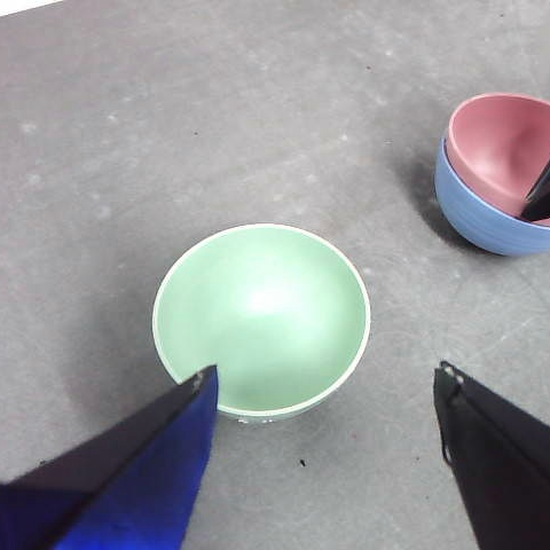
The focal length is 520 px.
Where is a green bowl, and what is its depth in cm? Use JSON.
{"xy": [265, 303], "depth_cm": 43.2}
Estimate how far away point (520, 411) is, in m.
0.10
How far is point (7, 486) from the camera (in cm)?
5.8
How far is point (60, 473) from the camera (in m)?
0.08
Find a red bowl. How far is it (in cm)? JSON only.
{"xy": [504, 136], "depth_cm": 49.8}
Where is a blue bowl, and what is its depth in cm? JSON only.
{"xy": [492, 229], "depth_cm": 42.8}
